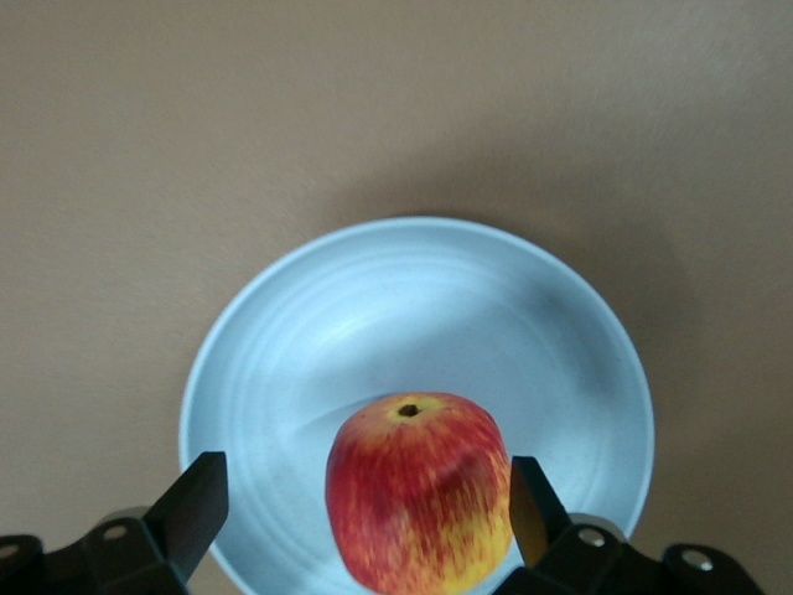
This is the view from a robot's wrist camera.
- Work out how far the apple at (420,490) is from the camera's viewpoint.
1) 0.303 m 2) 0.039 m 3) 0.153 m 4) 0.078 m
- 3)
- Work out how far the plate at (409,311) is from the camera's viewpoint.
1) 0.212 m 2) 0.943 m 3) 0.448 m 4) 0.101 m
- 1)
- teleop check: sideways distance from claw to the plate at (409,311)?
- Right 0.014 m
- What direction, left or right, puts the gripper in line with the apple at (420,490)?
1) left 2) right
- 2)
- In the camera on the hand, the plate at (409,311) is how much up or down from the gripper center line?
1) up 0.054 m 2) down 0.054 m
- 1)
